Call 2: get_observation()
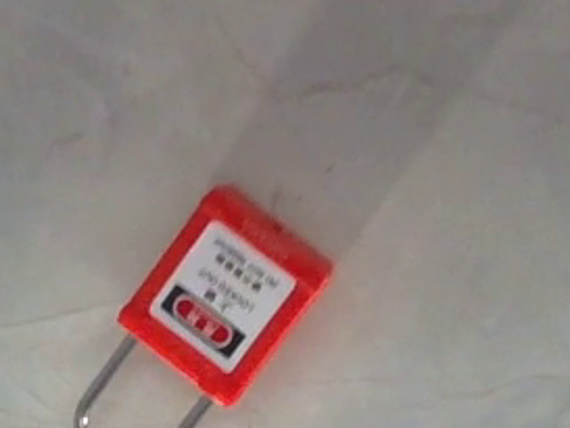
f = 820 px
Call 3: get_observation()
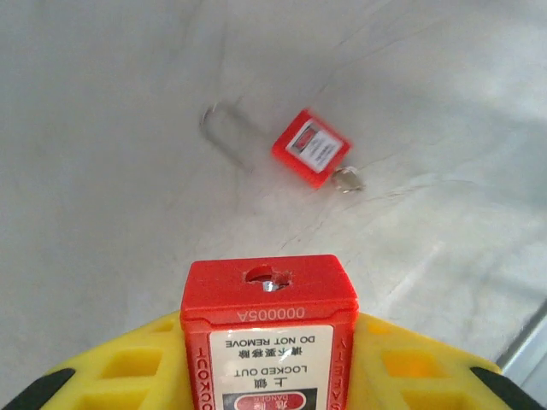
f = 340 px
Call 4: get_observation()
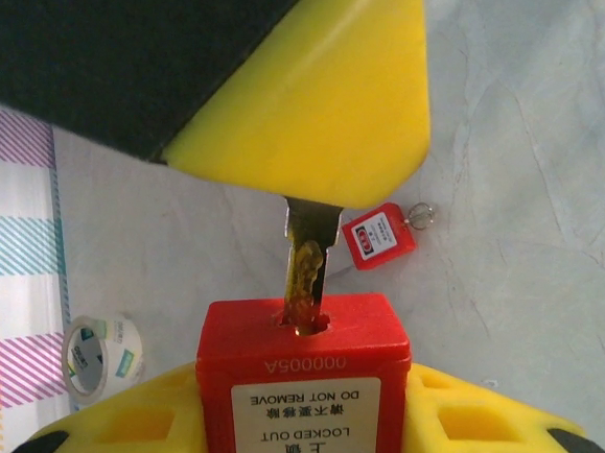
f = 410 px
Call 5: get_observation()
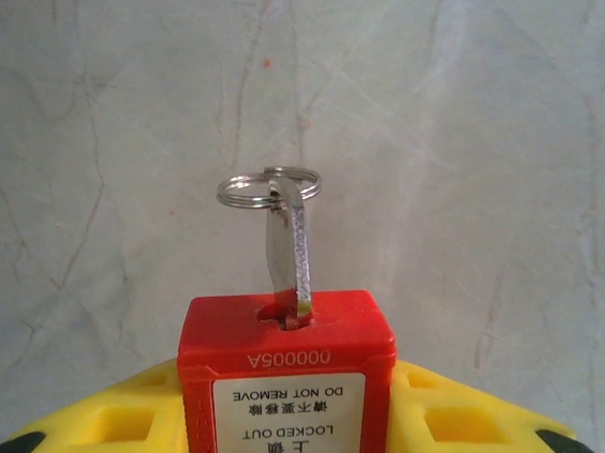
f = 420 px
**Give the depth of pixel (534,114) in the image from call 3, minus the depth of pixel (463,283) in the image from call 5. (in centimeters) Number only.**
15.8

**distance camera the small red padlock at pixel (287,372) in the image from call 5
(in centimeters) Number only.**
7.1

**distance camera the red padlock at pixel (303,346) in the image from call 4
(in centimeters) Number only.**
7.0

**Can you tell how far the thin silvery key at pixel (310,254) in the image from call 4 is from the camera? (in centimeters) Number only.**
7.4

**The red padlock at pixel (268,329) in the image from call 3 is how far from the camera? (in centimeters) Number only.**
7.2

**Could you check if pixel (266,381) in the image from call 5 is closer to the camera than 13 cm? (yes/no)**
yes

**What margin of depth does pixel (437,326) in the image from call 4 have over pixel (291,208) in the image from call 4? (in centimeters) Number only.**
22.8

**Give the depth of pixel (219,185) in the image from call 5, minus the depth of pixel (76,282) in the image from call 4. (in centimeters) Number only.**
-47.8

